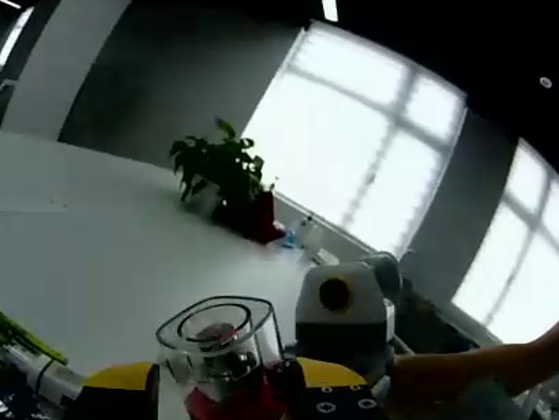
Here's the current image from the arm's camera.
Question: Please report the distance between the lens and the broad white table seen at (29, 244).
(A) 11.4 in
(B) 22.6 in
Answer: A

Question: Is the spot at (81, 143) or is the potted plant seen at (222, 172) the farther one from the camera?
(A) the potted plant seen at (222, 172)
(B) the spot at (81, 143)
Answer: B

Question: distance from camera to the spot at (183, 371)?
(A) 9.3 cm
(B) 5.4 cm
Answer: A

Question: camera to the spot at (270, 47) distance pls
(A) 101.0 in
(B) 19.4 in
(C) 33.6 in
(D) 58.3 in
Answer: A

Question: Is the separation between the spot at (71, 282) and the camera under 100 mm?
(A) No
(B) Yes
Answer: A

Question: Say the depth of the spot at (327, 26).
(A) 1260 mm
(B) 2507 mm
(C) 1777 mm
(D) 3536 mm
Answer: B

